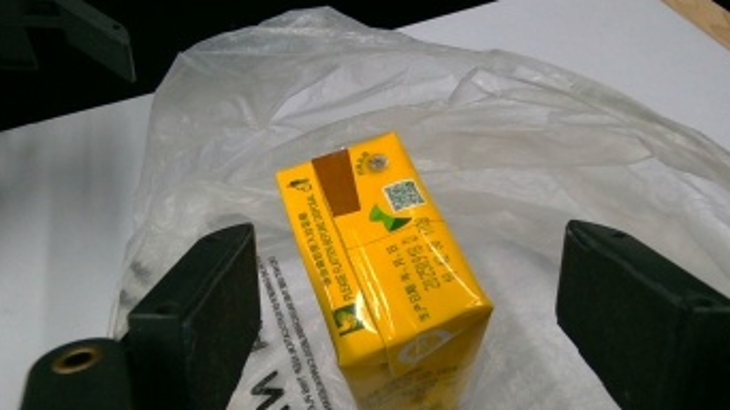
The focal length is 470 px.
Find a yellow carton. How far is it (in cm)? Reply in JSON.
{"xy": [404, 302], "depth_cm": 11.3}
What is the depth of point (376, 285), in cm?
11.6
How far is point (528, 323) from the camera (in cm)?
21.4
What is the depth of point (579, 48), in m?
0.330
